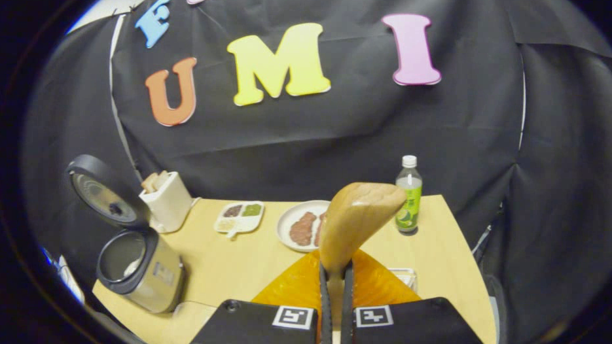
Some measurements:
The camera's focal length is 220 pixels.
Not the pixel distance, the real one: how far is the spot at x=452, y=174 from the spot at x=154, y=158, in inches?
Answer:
around 53.4 in
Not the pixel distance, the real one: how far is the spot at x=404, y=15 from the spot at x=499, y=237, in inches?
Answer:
around 46.3 in
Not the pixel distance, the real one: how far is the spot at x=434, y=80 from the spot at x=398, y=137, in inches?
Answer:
around 10.7 in
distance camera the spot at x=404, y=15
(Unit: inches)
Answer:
around 18.6 in
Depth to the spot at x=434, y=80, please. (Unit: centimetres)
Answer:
around 55.2 cm
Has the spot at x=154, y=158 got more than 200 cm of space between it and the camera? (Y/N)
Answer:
N
